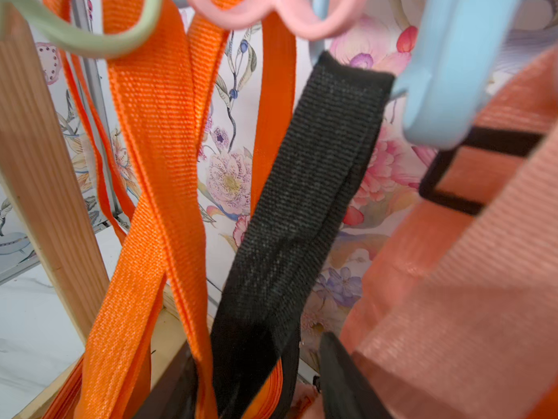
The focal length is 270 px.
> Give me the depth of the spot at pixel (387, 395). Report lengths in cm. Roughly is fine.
8
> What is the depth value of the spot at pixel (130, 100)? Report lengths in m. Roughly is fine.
0.07
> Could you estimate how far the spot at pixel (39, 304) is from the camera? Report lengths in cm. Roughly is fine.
45
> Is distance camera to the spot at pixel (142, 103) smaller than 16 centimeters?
yes
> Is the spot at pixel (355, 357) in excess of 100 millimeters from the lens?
no
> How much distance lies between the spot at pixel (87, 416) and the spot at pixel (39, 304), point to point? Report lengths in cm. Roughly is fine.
44
